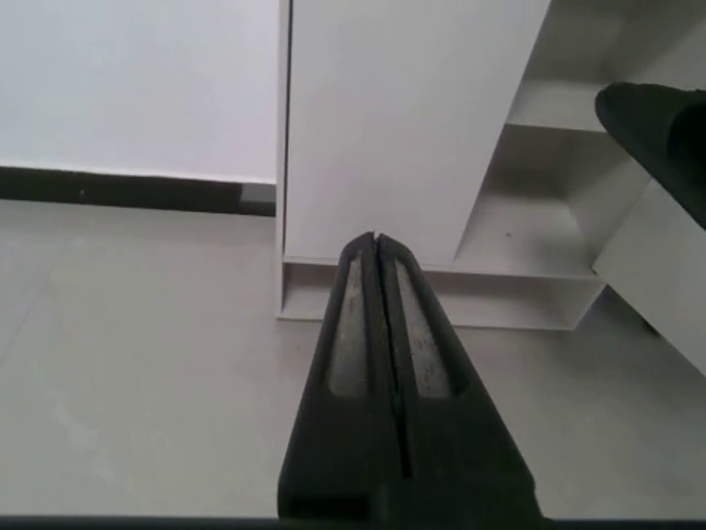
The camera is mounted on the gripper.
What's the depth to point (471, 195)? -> Point (471, 195) sits about 54.3cm away.
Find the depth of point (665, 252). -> About 54.8cm from the camera.
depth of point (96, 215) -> Its depth is about 75.9cm.
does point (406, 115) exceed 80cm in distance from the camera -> no
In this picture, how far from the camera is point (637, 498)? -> Its depth is about 56.9cm.
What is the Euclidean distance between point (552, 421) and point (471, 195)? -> The distance is about 31.8cm.
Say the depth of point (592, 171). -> About 66.9cm from the camera.
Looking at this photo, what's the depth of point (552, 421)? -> Its depth is about 62.5cm.
